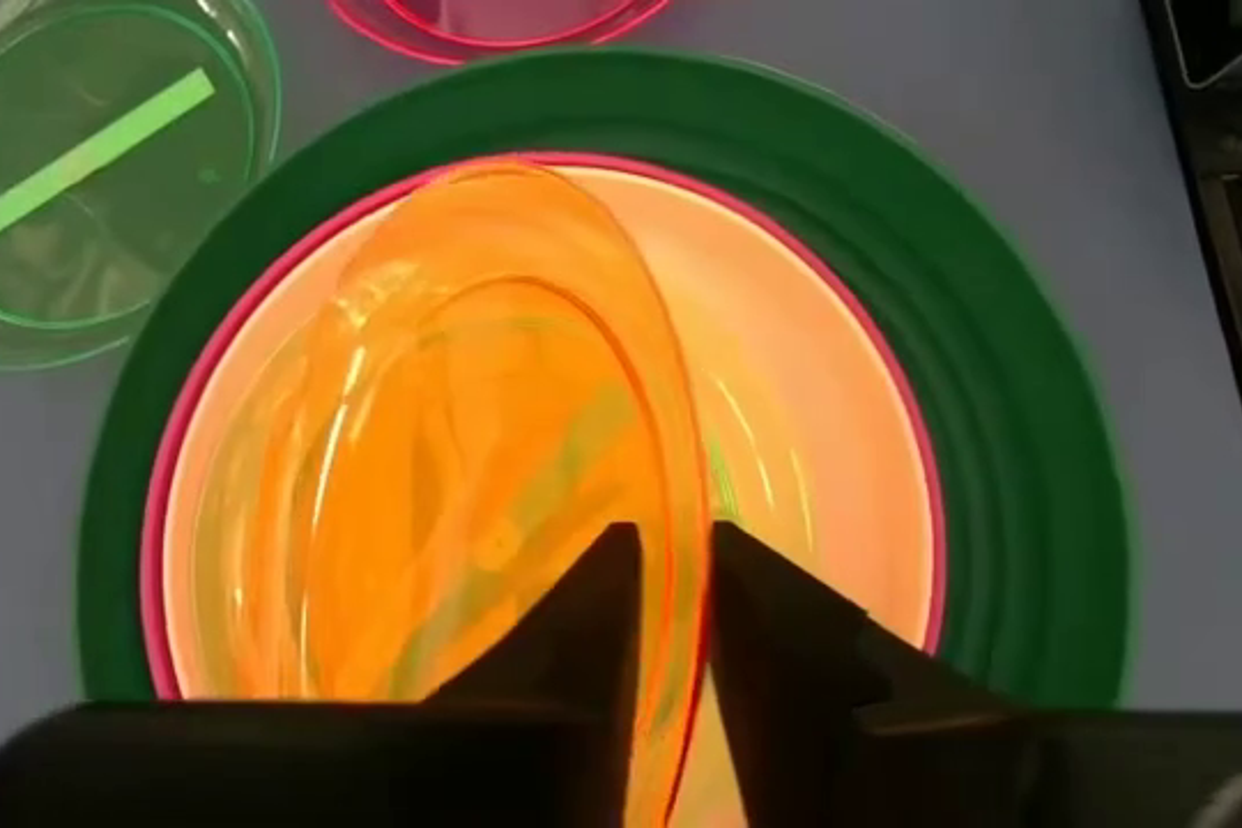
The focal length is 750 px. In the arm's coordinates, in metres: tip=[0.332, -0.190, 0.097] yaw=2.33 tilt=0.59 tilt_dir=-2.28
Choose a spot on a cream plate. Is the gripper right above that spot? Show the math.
Cream plate: at (822, 389)
Spot straight below the gripper: (661, 574)
Error right in the image ≈ 0.041 m
Error up in the image ≈ 0.044 m
Image right, in the arm's axes = (cos(yaw), sin(yaw)) = (cos(2.33), sin(2.33)) = (-0.688, 0.725)
Image up, in the arm's axes = (-sin(yaw), cos(yaw)) = (-0.725, -0.688)
Move = error right × image right + error up × image up = 0.041 × (-0.688, 0.725) + 0.044 × (-0.725, -0.688) = (-0.060, -0.001) m
Goal = tip + move = (0.332, -0.190) + (-0.060, -0.001) = (0.272, -0.191) m
Distance to move = √((-0.060)² + (-0.001)²) = 0.060 m
Lined up (within 0.02 m)? 0.060 ≥ 0.02, so no
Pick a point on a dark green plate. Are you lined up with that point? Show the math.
Dark green plate: at (1006, 415)
Spot straight below the gripper: (661, 574)
Error right in the image ≈ 0.087 m
Error up in the image ≈ 0.038 m
Image right, in the arm's axes = (cos(yaw), sin(yaw)) = (cos(2.33), sin(2.33)) = (-0.688, 0.725)
Image up, in the arm's axes = (-sin(yaw), cos(yaw)) = (-0.725, -0.688)
Move = error right × image right + error up × image up = 0.087 × (-0.688, 0.725) + 0.038 × (-0.725, -0.688) = (-0.087, 0.037) m
Goal = tip + move = (0.332, -0.190) + (-0.087, 0.037) = (0.245, -0.153) m
Distance to move = √((-0.087)² + 0.037²) = 0.095 m
Lined up (within 0.02 m)? 0.095 ≥ 0.02, so no
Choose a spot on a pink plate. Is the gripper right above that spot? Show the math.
Pink plate: at (159, 530)
Spot straight below the gripper: (661, 574)
Error right in the image ≈ -0.128 m
Error up in the image ≈ 0.010 m
Image right, in the arm's axes = (cos(yaw), sin(yaw)) = (cos(2.33), sin(2.33)) = (-0.688, 0.725)
Image up, in the arm's axes = (-sin(yaw), cos(yaw)) = (-0.725, -0.688)
Move = error right × image right + error up × image up = -0.128 × (-0.688, 0.725) + 0.010 × (-0.725, -0.688) = (0.081, -0.100) m
Goal = tip + move = (0.332, -0.190) + (0.081, -0.100) = (0.413, -0.290) m
Distance to move = √(0.081² + (-0.100)²) = 0.129 m
Lined up (within 0.02 m)? 0.129 ≥ 0.02, so no
